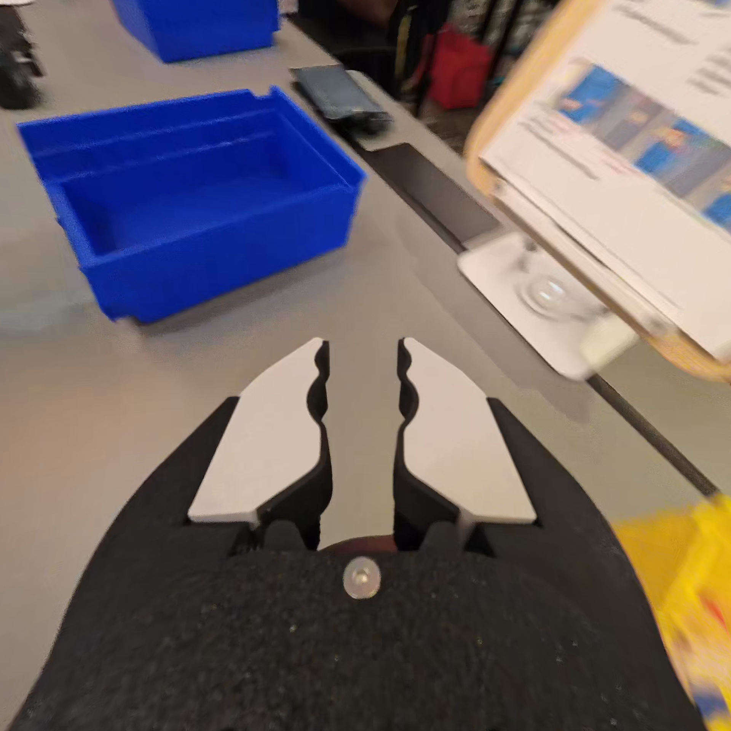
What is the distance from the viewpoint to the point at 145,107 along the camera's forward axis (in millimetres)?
342

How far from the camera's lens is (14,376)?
290 mm

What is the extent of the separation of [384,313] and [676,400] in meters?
0.382

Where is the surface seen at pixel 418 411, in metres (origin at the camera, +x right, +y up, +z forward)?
(0.015, -0.013, 0.088)

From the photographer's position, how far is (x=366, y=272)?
412mm

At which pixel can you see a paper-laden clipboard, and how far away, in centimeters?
(617,166), 26.3 centimeters

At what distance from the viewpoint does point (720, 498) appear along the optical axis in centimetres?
22.5

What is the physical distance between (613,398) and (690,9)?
1.121 ft

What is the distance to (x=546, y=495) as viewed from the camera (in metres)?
0.066

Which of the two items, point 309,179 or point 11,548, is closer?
point 11,548

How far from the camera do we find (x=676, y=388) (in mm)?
394

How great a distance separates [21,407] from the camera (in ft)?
0.914

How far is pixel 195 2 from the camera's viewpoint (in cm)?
59.0

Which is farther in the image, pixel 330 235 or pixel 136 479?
pixel 330 235

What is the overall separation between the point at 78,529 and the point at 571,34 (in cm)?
58.6

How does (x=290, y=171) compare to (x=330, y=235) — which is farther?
(x=290, y=171)

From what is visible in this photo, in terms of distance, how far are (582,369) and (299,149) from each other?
46.7 centimetres

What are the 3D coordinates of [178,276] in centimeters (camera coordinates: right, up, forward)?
(-18.2, 8.7, 29.9)
